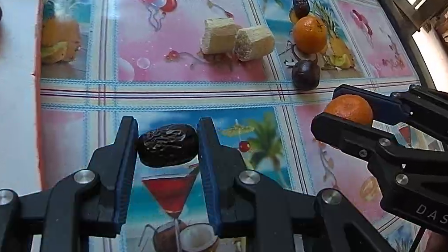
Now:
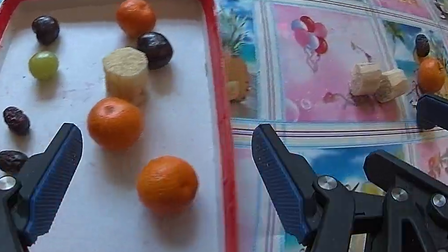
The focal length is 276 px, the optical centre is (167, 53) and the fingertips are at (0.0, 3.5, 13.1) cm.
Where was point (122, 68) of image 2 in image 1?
out of view
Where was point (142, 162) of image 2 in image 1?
out of view
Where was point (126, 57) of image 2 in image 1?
out of view
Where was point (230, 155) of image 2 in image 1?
[38, 116]
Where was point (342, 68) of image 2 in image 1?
[193, 26]
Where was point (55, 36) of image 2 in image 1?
out of view
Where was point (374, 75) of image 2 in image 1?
[226, 30]
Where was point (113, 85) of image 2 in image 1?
out of view
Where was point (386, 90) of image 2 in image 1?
[246, 47]
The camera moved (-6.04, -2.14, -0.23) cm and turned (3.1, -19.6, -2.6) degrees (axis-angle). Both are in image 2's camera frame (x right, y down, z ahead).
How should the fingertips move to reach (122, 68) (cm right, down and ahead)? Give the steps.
Same point in image 1: out of view, so can't triangulate
Estimated depth ≈ 17.8 cm
Right of the camera = (x - centre x) * depth / focal length = (122 - 167) * 17.8 / 276 = -2.9 cm
Down from the camera = (y - centre y) * depth / focal length = (68 - 53) * 17.8 / 276 = 1.0 cm
Offset = (right, down, depth) - fingertips = (-2.9, 1.0, 17.8) - (0.0, 3.5, 13.1) = (-2.9, -2.5, 4.7) cm
Between the fingers? no
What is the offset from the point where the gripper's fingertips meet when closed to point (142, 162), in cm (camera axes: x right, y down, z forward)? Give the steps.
Same point in image 1: out of view, so can't triangulate
Estimated depth ≈ 17.5 cm
Right of the camera ≈ -1.7 cm
Down from the camera ≈ 7.3 cm
Offset = (right, down, depth) - fingertips = (-1.7, 7.3, 17.5) - (0.0, 3.5, 13.1) = (-1.7, 3.8, 4.4) cm
Between the fingers? no
